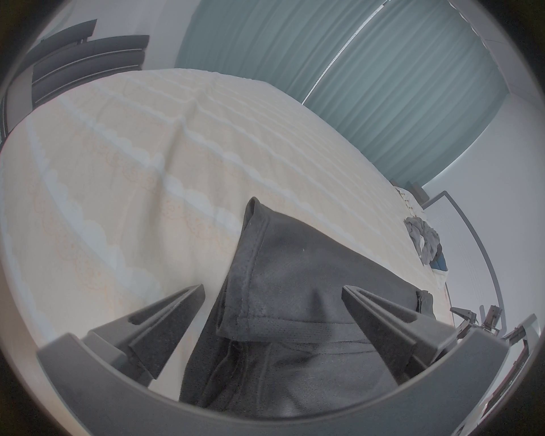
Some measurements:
> What's the depth to the surface at 330,137?
(A) 606 millimeters
(B) 199 millimeters
(C) 114 millimeters
(D) 348 millimeters
A
> Depth reading at the surface at 147,213?
(A) 49 millimeters
(B) 148 millimeters
(C) 85 millimeters
(D) 258 millimeters
C
> Depth estimate for the surface at 273,254, please.
(A) 44 millimeters
(B) 118 millimeters
(C) 72 millimeters
(D) 195 millimeters
B
